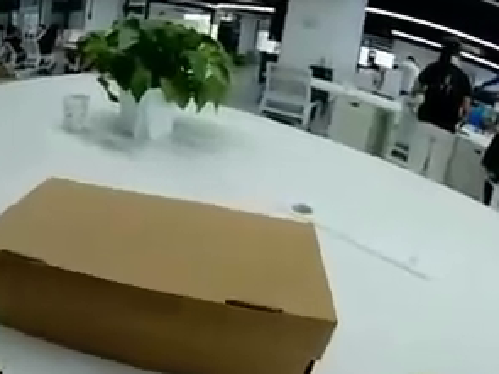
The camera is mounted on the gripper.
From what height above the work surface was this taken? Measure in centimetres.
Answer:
It's 25.5 cm up.
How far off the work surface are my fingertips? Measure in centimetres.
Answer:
I'd estimate 14.9 cm.
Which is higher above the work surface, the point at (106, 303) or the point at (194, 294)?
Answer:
It's the point at (194, 294).
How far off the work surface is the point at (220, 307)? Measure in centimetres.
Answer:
It's 9.2 cm up.
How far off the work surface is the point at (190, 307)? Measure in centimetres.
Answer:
Its height is 8.6 cm.
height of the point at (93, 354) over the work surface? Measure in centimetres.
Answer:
It's 0.0 cm up.
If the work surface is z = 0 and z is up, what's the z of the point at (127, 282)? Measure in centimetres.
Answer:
It's 9.6 cm up.
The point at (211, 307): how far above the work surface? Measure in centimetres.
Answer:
It's 9.0 cm up.
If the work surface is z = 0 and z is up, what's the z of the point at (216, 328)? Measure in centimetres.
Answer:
Its height is 7.0 cm.
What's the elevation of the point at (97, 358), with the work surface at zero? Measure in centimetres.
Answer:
Its height is 0.0 cm.
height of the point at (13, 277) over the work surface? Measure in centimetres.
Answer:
It's 7.0 cm up.
